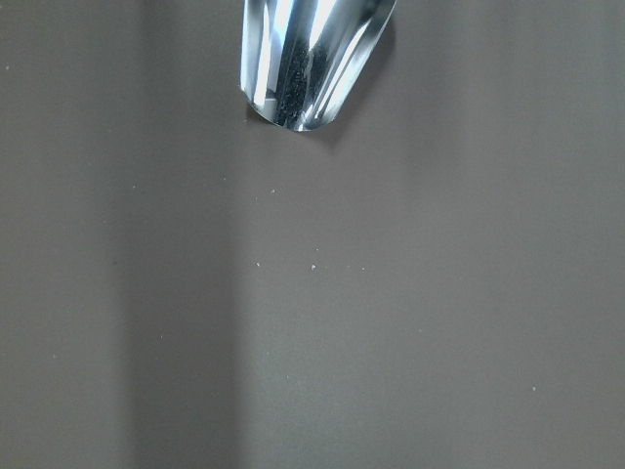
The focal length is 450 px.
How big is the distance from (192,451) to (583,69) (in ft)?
1.334

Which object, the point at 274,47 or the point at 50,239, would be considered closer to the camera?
the point at 274,47

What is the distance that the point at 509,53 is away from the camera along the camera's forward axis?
1.058ft

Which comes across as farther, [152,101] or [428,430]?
[428,430]

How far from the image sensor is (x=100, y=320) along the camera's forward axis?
340 millimetres

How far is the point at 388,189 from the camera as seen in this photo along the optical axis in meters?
0.331

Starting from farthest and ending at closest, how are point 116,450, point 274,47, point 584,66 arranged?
point 116,450 > point 584,66 > point 274,47

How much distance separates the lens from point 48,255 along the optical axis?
13.19 inches

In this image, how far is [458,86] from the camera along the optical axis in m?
0.325

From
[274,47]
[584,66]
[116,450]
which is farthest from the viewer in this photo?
[116,450]

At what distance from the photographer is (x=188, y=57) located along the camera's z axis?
12.72 inches

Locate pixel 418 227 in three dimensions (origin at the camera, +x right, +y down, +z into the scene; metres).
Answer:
(0.077, -0.004, 0.334)

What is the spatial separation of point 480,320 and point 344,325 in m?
0.103

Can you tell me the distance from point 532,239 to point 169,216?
269 millimetres

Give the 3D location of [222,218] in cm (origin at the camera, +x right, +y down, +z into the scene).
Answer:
(-6.8, -1.1, 33.3)

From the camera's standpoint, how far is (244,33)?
0.302 metres

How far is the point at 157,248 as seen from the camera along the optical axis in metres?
0.335

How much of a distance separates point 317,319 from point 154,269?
0.127 metres

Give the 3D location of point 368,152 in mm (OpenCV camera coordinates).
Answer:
(40, -58, 329)

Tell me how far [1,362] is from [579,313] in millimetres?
440

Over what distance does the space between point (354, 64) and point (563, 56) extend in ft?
0.507

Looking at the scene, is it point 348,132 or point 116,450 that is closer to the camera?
point 348,132

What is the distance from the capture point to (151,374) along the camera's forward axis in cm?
34.3
